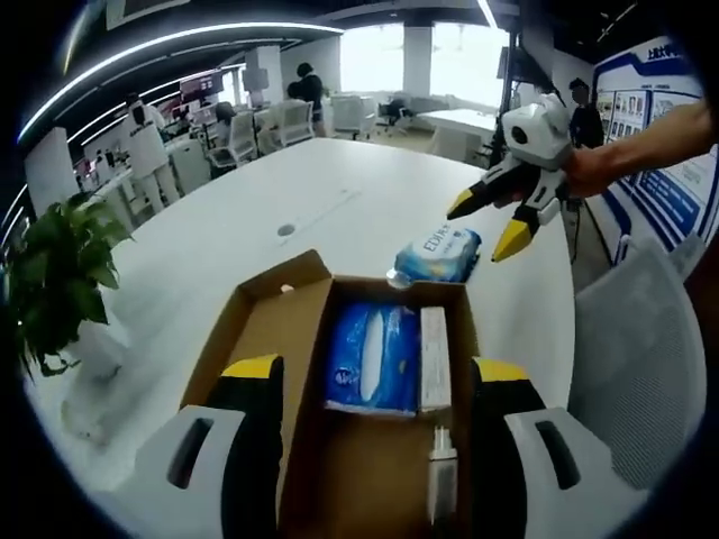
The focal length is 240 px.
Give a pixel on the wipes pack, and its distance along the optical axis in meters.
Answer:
(439, 254), 0.336 meters

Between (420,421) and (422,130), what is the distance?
5165 millimetres

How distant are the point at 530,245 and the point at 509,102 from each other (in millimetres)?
782

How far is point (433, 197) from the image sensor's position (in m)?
0.607

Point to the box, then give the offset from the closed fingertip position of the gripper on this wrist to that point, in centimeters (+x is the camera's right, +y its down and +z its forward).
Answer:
[281,326], offset (-9.9, 2.5, 12.8)

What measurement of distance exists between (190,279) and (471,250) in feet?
1.755

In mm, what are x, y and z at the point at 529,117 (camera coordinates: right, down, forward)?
(169, -151, 175)

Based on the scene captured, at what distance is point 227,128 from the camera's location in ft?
7.189

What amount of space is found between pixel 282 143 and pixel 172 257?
8.588ft

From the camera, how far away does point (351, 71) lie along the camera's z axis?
4263 millimetres

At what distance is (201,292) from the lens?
35.6 cm

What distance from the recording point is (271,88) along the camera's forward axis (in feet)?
14.694

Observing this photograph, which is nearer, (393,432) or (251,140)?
(393,432)

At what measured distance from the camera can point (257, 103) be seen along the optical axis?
107.99 inches

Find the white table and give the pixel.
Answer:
[214, 253]

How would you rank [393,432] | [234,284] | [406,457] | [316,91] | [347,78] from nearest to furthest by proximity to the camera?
[406,457] < [393,432] < [234,284] < [316,91] < [347,78]

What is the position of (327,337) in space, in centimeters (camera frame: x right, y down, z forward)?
(-4.4, 8.0, 23.6)

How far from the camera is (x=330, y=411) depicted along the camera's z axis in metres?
0.226

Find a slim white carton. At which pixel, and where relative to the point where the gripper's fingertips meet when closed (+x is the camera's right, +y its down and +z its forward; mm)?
[434,371], offset (65, 58, 85)

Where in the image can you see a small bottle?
[439,477]

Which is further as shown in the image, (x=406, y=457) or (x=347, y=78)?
(x=347, y=78)

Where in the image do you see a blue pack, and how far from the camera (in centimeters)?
[372, 373], 21.1 centimeters

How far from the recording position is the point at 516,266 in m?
0.407
